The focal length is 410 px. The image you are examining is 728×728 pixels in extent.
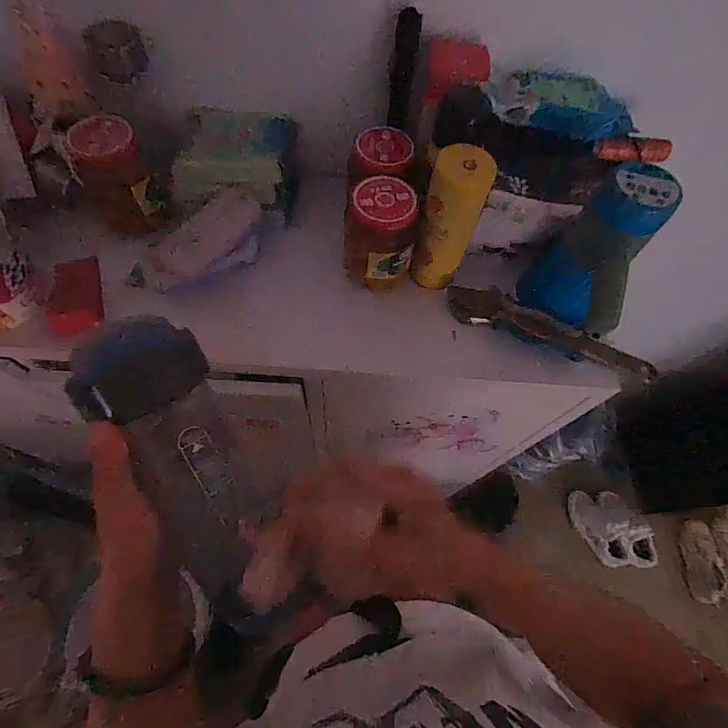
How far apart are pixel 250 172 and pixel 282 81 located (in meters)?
0.126

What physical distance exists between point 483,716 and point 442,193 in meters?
0.471

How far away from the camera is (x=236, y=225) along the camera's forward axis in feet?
1.987

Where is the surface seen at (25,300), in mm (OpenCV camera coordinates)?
(-436, -82, 529)

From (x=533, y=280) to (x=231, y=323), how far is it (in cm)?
44.4

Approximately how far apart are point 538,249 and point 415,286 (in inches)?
6.74

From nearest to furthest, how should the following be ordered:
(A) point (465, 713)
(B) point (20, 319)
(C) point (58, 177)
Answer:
(A) point (465, 713), (B) point (20, 319), (C) point (58, 177)

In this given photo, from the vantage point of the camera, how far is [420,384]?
0.678 meters

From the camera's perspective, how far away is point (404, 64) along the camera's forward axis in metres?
0.515

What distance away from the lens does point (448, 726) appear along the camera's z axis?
23.5 cm

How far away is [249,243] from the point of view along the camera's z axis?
0.615m

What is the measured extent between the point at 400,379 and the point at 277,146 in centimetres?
39.7

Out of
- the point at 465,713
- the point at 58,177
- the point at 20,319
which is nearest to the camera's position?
the point at 465,713

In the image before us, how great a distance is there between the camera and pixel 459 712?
0.803ft

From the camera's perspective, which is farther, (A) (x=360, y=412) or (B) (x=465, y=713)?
(A) (x=360, y=412)

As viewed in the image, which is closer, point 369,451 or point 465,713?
point 465,713

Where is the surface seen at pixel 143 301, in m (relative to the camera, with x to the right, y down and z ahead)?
(-0.301, -0.086, 0.561)

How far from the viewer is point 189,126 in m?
0.563

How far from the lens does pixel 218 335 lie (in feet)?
2.009

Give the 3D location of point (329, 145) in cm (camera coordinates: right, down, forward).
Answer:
(-5.1, -32.4, 60.9)

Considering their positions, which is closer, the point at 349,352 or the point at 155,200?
the point at 155,200

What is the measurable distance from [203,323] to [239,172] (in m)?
0.223

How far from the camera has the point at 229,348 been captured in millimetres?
619
